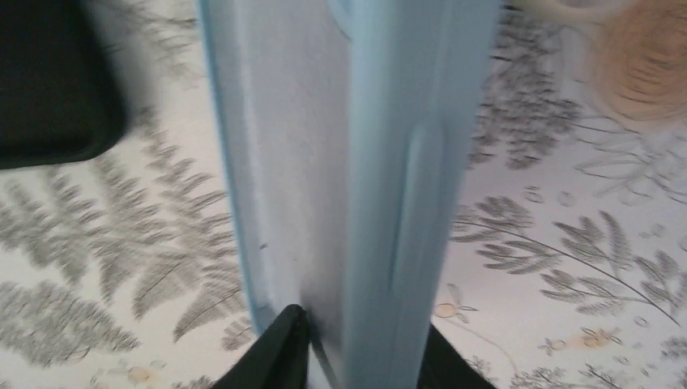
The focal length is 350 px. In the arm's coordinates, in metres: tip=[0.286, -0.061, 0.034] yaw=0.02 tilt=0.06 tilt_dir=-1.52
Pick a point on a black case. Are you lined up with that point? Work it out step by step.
Black case: at (63, 117)
Going straight down, the gripper lands at: (352, 255)
Error right in the picture ≈ -0.076 m
Error up in the picture ≈ 0.053 m
Picture right, in the arm's axes = (cos(yaw), sin(yaw)) = (cos(0.02), sin(0.02)) = (1.000, 0.020)
Picture up, in the arm's axes = (-sin(yaw), cos(yaw)) = (-0.020, 1.000)
Move = error right · picture right + error up · picture up = -0.076 · (1.000, 0.020) + 0.053 · (-0.020, 1.000) = (-0.077, 0.051) m
Goal = tip + move = (0.286, -0.061) + (-0.077, 0.051) = (0.209, -0.010) m
Distance to move = √((-0.077)² + 0.051²) = 0.092 m
Lined up (within 0.02 m)? 0.092 ≥ 0.02, so no
